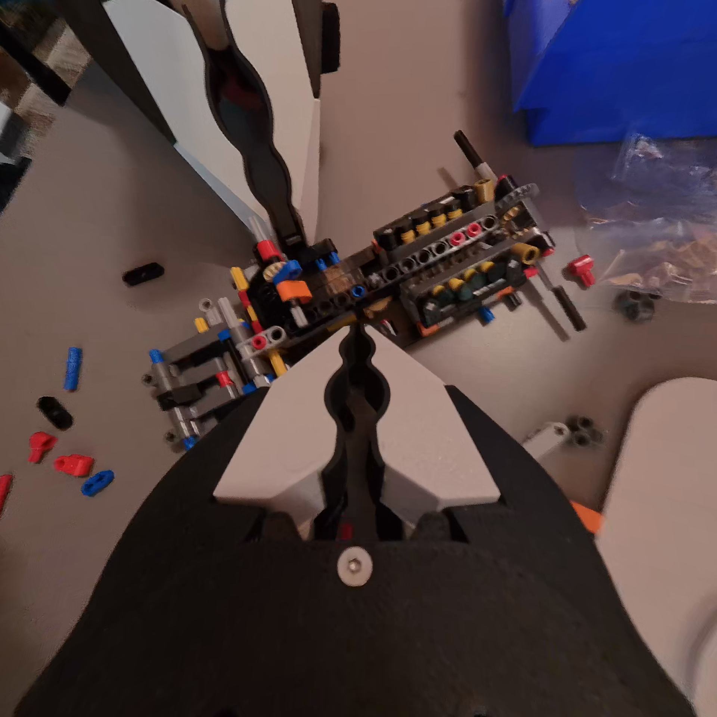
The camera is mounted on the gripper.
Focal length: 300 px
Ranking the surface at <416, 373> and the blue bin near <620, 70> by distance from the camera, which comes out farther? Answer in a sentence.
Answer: Of the surface at <416, 373> and the blue bin near <620, 70>, the more distant from the viewpoint is the blue bin near <620, 70>.
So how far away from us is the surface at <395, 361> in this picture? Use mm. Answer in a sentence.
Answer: The camera is separated from the surface at <395, 361> by 106 millimeters.
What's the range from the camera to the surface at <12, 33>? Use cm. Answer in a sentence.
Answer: The range from the camera to the surface at <12, 33> is 40.6 centimeters.
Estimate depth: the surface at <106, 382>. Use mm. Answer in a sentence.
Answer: Relative to the camera, the surface at <106, 382> sits at a depth of 171 millimeters.
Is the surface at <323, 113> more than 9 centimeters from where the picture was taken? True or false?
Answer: true
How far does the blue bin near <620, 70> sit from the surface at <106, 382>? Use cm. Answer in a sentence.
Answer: The blue bin near <620, 70> lies at a distance from the surface at <106, 382> of about 29.1 centimeters.
